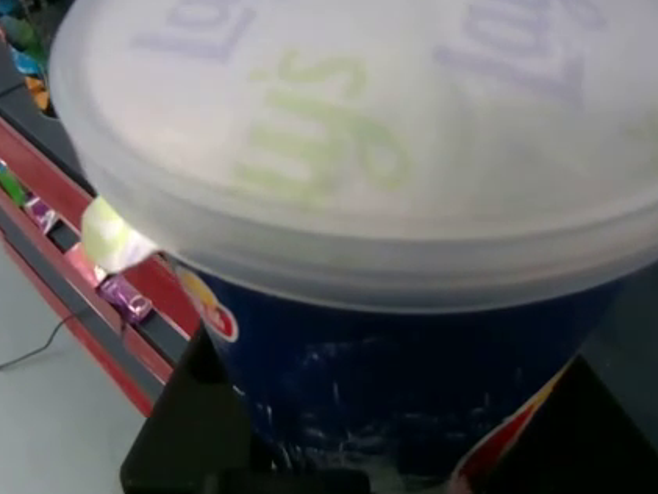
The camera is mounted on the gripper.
| point (17, 472) depth (from camera) (centimetres) | 115.7 |
| camera range to point (47, 24) (centimetres) | 41.4 |
| deeper of point (22, 469) and point (644, 297) | point (22, 469) |
| lens-to-point (92, 319) distance (centimetres) | 126.7 |
| depth at point (77, 371) (centimetres) | 127.6 |
| point (47, 24) / point (17, 472) distance (centimetres) | 112.3 |
| camera-to-point (74, 390) distance (centimetres) | 125.1 |
